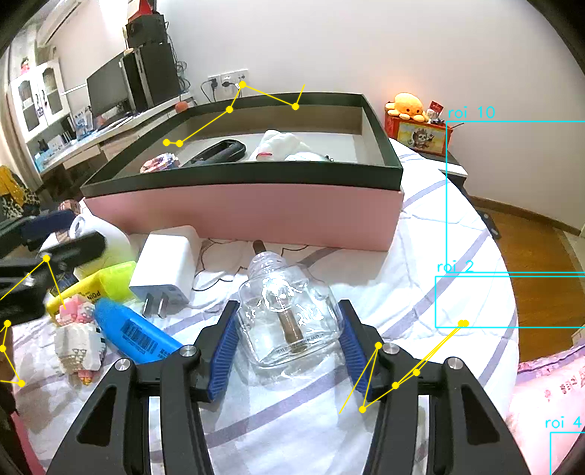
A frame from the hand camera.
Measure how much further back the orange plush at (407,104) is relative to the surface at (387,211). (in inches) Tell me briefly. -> The orange plush at (407,104) sits 27.4 inches further back.
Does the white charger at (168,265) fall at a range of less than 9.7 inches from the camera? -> yep
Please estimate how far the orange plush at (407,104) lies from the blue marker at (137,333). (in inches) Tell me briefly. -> ~44.9 inches
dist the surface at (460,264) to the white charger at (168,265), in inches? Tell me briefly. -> My estimate is 7.3 inches.
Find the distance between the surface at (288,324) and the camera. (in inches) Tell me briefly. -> The surface at (288,324) sits about 3.9 inches away.
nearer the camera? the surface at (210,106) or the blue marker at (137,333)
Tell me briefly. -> The blue marker at (137,333) is closest.
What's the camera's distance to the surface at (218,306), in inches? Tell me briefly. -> It's roughly 4.8 inches from the lens.
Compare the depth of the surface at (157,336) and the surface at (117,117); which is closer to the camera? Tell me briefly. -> The surface at (157,336) is in front.
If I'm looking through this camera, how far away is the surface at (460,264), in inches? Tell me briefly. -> I'd estimate 4.8 inches.
